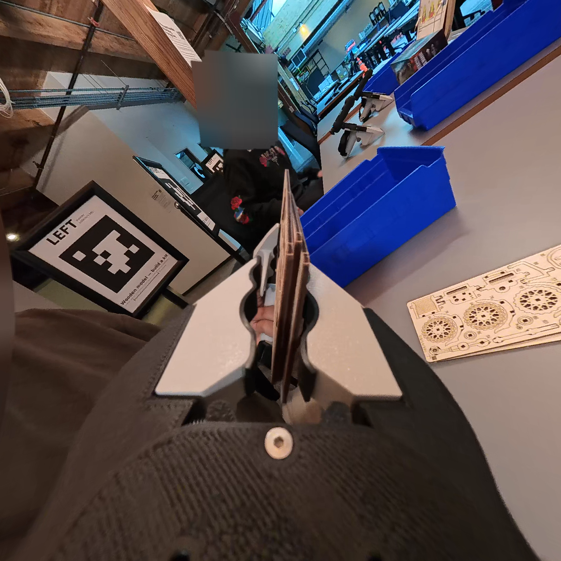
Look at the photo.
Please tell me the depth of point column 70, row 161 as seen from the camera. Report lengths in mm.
3686 millimeters
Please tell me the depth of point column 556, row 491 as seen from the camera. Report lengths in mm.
155 millimeters
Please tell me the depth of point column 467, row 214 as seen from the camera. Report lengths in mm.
357 millimeters
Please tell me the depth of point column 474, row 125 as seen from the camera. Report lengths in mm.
500 millimeters
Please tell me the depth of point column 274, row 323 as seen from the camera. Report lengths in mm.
163 millimeters
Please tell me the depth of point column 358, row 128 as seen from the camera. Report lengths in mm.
861 millimeters
